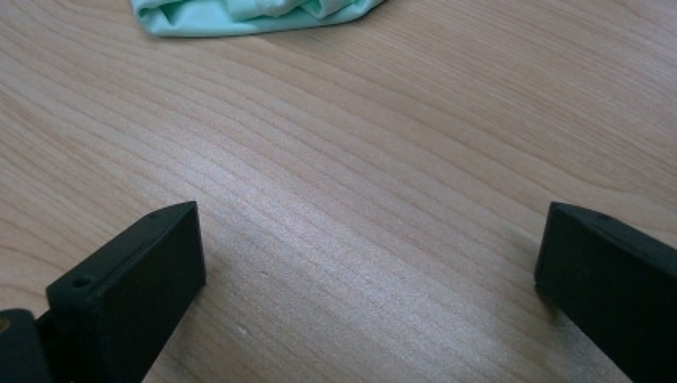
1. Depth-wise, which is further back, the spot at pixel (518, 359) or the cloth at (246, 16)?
the cloth at (246, 16)
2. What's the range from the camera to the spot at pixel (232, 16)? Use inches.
5.7 inches
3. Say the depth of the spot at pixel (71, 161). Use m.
0.124 meters
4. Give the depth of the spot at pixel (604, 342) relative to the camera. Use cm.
6.9 centimeters
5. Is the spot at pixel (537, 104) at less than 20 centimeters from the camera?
yes
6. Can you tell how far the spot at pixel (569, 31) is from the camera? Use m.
0.142 meters
